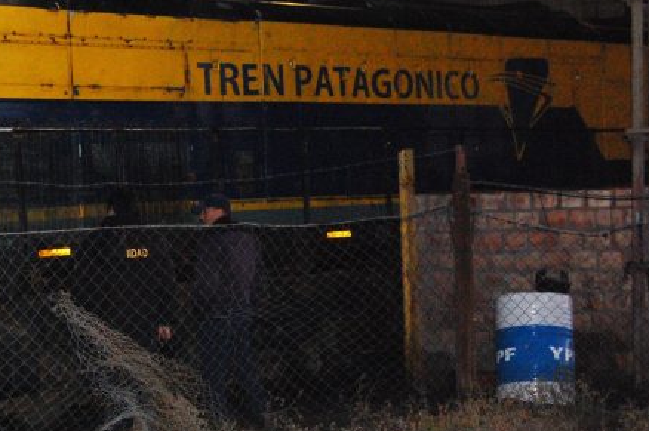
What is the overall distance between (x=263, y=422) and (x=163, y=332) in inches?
37.3

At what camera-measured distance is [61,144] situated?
1094 centimetres

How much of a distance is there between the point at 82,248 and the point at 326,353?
2.71m

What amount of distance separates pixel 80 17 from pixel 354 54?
11.3 ft

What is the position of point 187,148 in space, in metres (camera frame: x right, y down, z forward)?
(-1.21, -0.59, 12.05)

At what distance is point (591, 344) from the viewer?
11.0m

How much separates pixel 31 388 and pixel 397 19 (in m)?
6.37

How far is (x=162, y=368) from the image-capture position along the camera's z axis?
8.15m

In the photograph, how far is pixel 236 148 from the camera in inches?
492

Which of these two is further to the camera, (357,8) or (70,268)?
(357,8)

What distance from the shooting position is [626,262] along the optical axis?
10.9m

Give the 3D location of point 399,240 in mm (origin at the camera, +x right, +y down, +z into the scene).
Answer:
(718, 243, 13242)

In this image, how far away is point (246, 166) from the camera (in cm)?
1259

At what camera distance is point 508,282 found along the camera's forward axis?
446 inches

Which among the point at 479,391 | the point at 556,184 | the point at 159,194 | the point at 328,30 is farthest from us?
the point at 556,184

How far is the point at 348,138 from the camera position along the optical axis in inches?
537

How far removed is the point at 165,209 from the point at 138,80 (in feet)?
3.77

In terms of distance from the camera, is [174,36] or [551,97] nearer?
[174,36]

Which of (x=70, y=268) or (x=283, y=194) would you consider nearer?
(x=70, y=268)

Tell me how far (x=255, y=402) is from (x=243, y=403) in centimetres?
50

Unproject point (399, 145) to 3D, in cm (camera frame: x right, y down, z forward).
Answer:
(77, -72, 1425)

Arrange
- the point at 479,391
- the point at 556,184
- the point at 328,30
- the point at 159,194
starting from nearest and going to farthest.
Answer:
the point at 479,391, the point at 159,194, the point at 328,30, the point at 556,184

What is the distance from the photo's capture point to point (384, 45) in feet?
47.1
